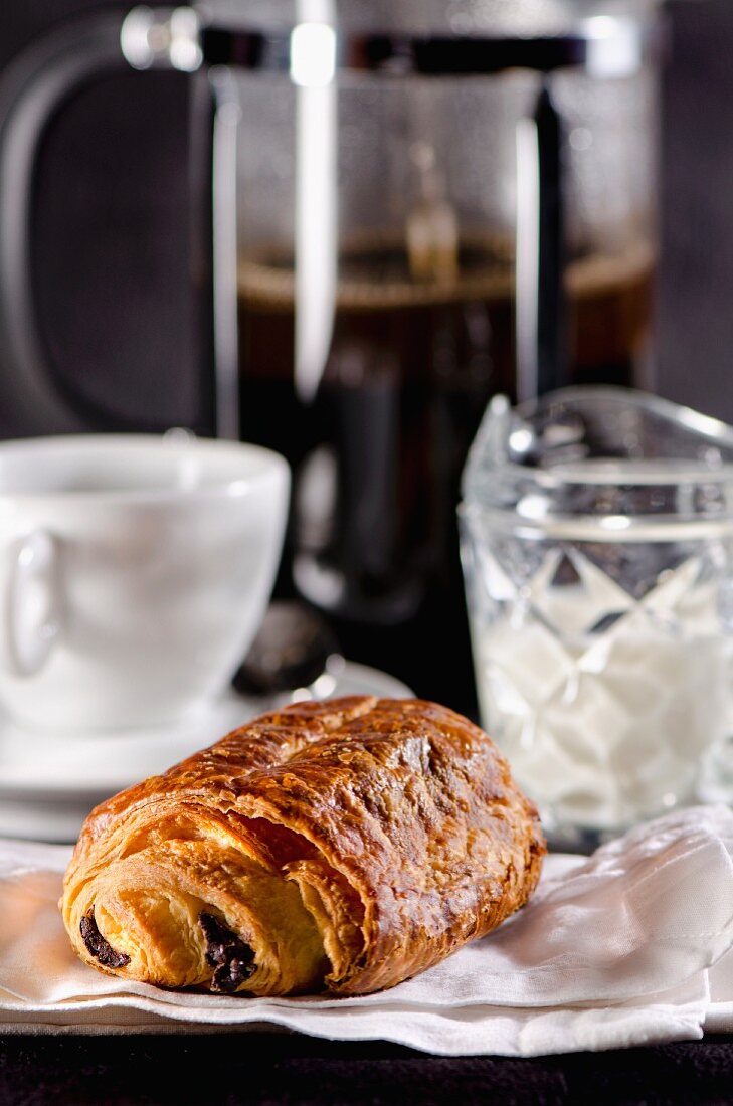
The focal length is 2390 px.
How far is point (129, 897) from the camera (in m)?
0.527
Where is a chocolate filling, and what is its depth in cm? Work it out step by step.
Pixel: (225, 955)
Endpoints: (209, 914), (237, 985)
Apparent size = sqrt((237 - 209)**2 + (985 - 914)**2) = 76 px
Actual size ~ 1.7 cm
Depth = focal length * actual size / apparent size = 2390 * 1.7 / 76 = 53.5 cm
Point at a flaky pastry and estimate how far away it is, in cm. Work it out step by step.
Pixel: (308, 853)
Endpoints: (62, 906), (530, 806)
Apparent size = sqrt((530 - 62)**2 + (906 - 806)**2) = 479 px
Actual size ~ 10.5 cm
Depth = focal length * actual size / apparent size = 2390 * 10.5 / 479 = 52.4 cm
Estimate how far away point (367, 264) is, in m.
0.778
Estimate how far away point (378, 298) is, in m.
0.776
